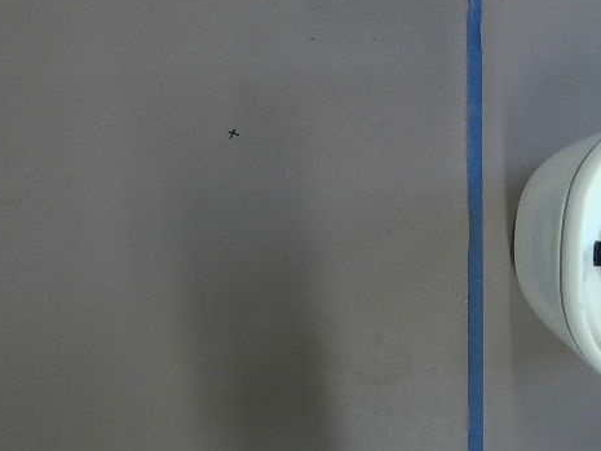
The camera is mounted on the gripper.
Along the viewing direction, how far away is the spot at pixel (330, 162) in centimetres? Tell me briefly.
About 41.4 cm.
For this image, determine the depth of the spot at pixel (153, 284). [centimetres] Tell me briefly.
Maybe 43.3 cm.
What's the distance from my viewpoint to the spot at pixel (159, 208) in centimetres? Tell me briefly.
Around 43.0 cm.
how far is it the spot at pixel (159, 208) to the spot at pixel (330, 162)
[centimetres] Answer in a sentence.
My estimate is 12.7 cm.
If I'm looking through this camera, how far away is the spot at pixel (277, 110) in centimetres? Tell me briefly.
Approximately 41.7 cm.
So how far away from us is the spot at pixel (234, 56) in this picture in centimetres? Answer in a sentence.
The spot at pixel (234, 56) sits about 41.8 cm away.
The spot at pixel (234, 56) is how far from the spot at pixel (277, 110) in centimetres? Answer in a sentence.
That's roughly 4.9 cm.
